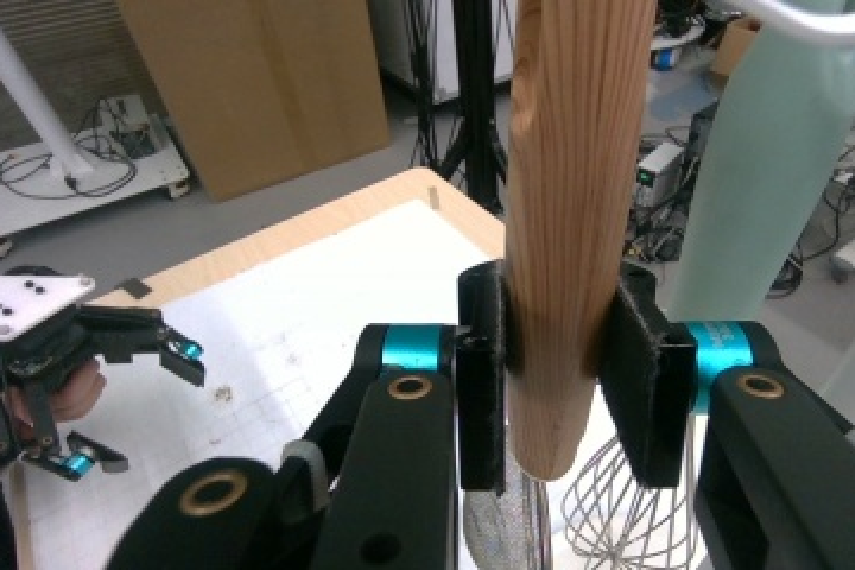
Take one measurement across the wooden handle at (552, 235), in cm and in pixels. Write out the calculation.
Real span ≈ 1.9 cm
Endpoints: (507, 231), (621, 242)
Span in pixels = sqrt((621 - 507)^2 + (242 - 231)^2) = 115 px
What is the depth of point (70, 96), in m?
2.025
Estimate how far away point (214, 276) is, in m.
0.668
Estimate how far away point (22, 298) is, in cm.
32.8
